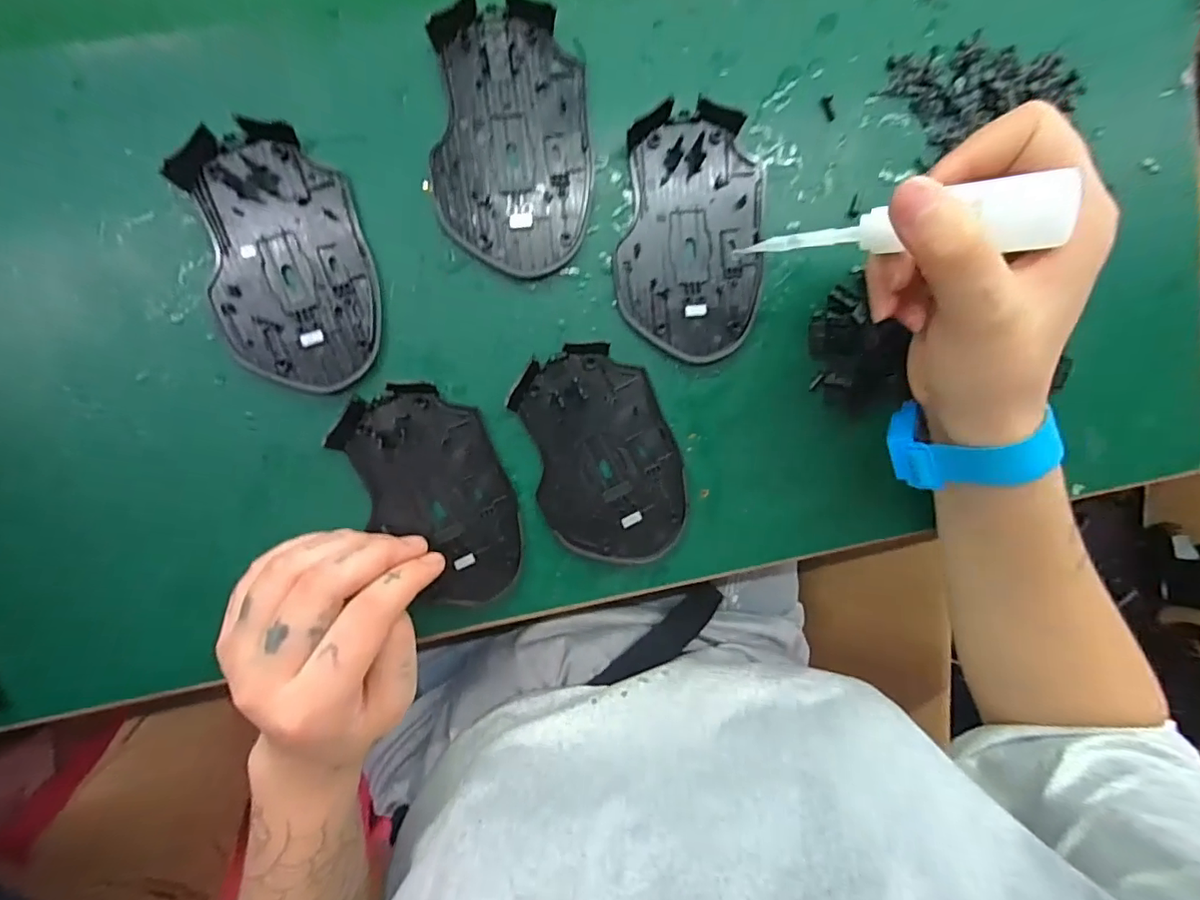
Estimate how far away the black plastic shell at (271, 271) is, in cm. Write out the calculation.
Endpoints: (239, 115), (342, 391)
Real size ≈ 13.4 cm
Size in the image = sqrt((342 - 239)^2 + (391 - 115)^2) = 295 px
Focal length ≈ 550 px
Depth = focal length * real size / size in the image = 550 * 13.4 / 295 = 25.0 cm
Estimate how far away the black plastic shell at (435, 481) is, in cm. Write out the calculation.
Endpoints: (387, 384), (494, 598)
Real size ≈ 11.9 cm
Size in the image = sqrt((494 - 387)^2 + (598 - 384)^2) = 239 px
Depth = focal length * real size / size in the image = 550 * 11.9 / 239 = 27.4 cm
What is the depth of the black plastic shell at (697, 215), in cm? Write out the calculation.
Endpoints: (701, 97), (695, 364)
Real size ≈ 13.1 cm
Size in the image = sqrt((701 - 695)^2 + (364 - 97)^2) = 267 px
Depth = focal length * real size / size in the image = 550 * 13.1 / 267 = 27.0 cm
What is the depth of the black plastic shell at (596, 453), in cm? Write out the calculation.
Endpoints: (567, 344), (636, 563)
Real size ≈ 11.6 cm
Size in the image = sqrt((636 - 567)^2 + (563 - 344)^2) = 230 px
Depth = focal length * real size / size in the image = 550 * 11.6 / 230 = 27.7 cm
